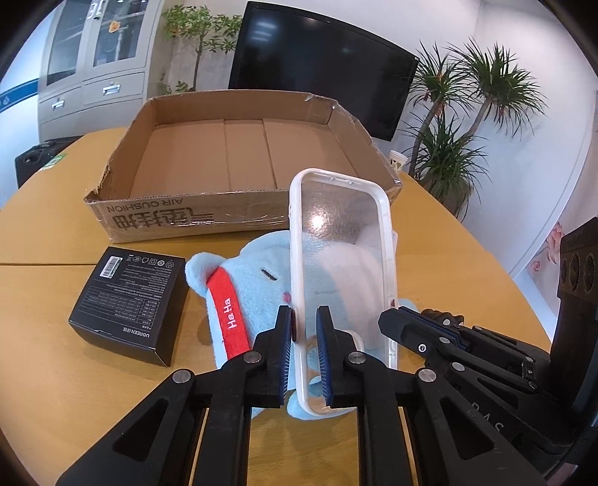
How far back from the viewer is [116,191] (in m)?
0.233

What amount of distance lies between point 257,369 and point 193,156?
1.276 ft

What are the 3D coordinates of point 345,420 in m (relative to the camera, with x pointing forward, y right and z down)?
(0.162, 0.041, 0.147)

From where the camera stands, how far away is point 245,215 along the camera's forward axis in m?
0.264

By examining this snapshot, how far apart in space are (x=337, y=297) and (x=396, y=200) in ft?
1.615

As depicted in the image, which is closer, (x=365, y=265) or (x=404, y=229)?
(x=365, y=265)

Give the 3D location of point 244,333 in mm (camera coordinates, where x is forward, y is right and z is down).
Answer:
(129, -33, 48)

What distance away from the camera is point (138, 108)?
2.436 ft

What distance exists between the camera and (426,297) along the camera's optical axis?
304mm

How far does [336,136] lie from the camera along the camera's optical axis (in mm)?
480

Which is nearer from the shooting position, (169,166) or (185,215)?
(185,215)

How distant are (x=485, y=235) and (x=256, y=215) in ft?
6.203

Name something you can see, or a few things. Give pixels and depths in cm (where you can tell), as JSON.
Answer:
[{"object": "clear phone case", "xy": [340, 261]}, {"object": "light-blue plush toy", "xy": [254, 284], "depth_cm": 14.6}, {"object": "black carton", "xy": [129, 299], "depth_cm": 15.6}]

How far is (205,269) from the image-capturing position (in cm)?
16.9

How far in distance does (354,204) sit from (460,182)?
1.590m

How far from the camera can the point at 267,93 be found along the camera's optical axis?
0.426m

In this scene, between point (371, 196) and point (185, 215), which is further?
point (185, 215)

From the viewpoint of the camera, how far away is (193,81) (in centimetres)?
98.9
